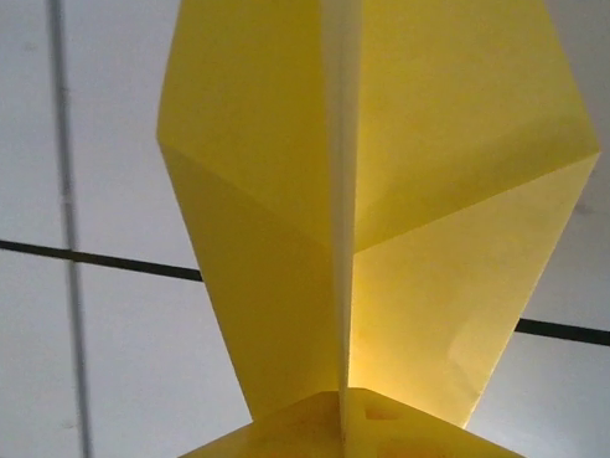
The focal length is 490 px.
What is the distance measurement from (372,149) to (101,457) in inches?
7.17

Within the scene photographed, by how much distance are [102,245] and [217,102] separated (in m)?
0.120

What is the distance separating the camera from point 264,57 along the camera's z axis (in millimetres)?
74

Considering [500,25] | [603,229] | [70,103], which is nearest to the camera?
[500,25]

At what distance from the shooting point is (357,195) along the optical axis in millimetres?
75

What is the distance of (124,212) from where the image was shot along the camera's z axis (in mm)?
169

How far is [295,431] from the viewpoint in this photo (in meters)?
0.074

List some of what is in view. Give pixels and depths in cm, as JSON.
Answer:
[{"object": "plane", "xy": [368, 183], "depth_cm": 7.5}]

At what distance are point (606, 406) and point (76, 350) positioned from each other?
179mm

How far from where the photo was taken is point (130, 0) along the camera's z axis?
154 millimetres

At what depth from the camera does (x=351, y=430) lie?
0.072m

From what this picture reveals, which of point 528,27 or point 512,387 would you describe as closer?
point 528,27

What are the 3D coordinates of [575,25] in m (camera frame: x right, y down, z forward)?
(0.062, -0.047, 0.109)

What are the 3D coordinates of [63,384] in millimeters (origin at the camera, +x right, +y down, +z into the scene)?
(-95, 61, 195)

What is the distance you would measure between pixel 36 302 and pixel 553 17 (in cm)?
19.7

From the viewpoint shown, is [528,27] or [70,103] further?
[70,103]

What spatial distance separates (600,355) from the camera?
0.119m

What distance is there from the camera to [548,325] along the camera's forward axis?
0.122 metres
